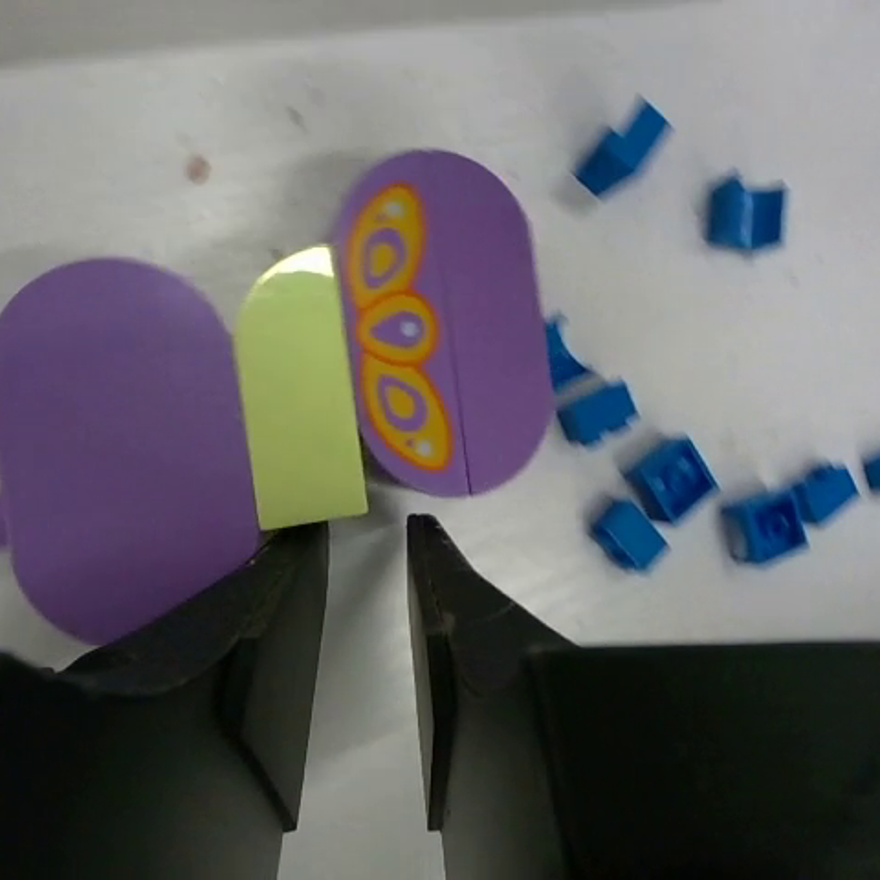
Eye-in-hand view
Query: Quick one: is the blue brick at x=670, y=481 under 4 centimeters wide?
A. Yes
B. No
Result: A.
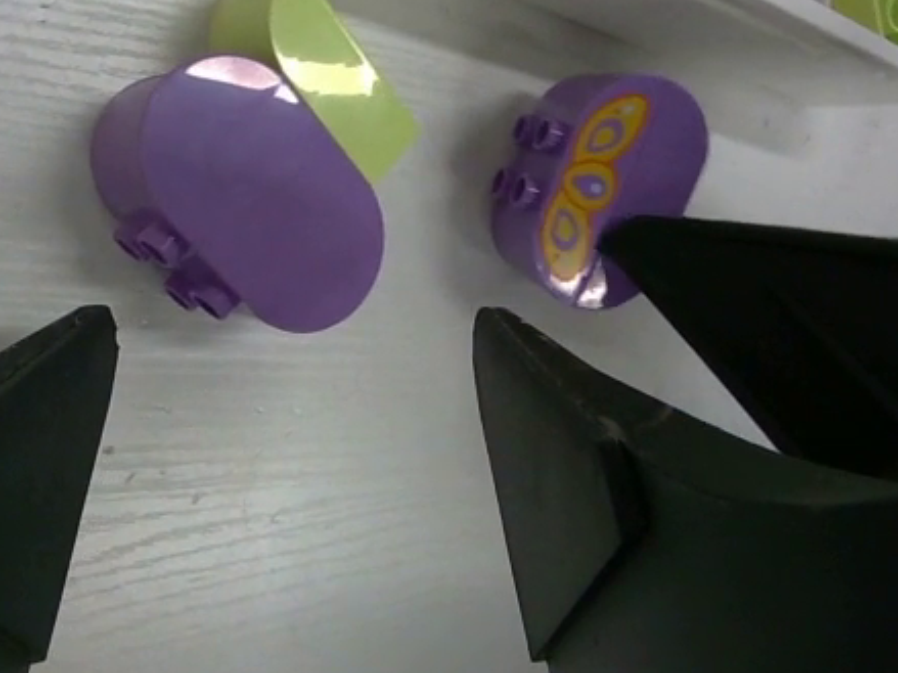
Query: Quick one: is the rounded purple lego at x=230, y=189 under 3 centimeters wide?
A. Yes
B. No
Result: B.
